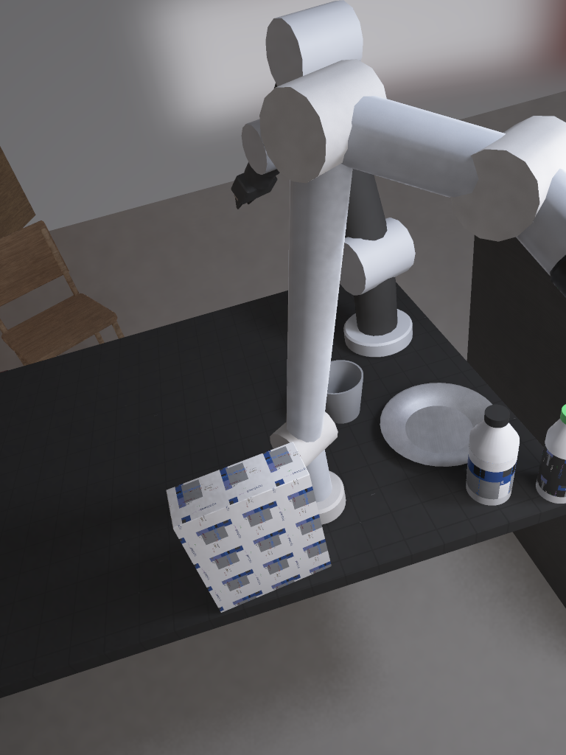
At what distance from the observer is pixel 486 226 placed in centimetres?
35.5

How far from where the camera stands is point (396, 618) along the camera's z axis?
4.948ft

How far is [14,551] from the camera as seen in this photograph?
32.18 inches

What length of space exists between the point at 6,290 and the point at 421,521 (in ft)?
7.427

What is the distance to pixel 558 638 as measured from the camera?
4.548 ft

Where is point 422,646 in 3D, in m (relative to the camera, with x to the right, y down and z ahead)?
(0.400, 0.771, 1.435)

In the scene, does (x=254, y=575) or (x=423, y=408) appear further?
(x=423, y=408)

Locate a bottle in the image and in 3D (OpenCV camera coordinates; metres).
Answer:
(492, 457), at (0.274, 0.105, 0.656)

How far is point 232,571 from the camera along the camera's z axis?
2.062ft

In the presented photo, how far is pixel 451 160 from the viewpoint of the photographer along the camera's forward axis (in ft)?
1.106

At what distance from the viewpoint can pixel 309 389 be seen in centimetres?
56.4

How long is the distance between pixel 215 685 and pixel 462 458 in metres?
1.135

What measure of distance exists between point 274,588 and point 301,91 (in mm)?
593

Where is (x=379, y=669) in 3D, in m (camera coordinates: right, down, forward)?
(0.273, 0.822, 1.410)

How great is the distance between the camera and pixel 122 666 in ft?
5.090

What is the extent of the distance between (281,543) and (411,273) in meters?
2.615

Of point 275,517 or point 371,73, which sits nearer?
point 371,73

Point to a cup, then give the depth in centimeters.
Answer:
(341,382), 92.3 centimeters

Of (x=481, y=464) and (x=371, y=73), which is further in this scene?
(x=481, y=464)
